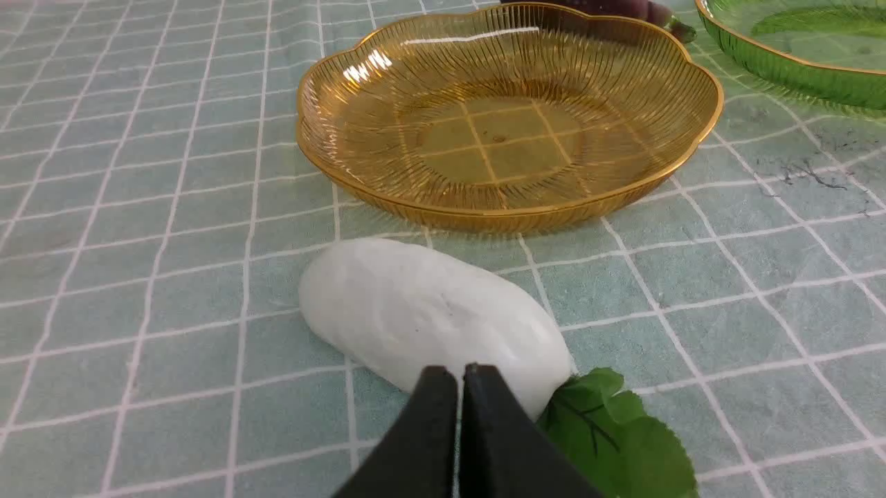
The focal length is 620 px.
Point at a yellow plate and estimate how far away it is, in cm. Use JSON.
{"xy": [502, 118], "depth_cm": 41.8}
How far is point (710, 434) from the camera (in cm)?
23.9
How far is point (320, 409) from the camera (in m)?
0.26
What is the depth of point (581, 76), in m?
0.43
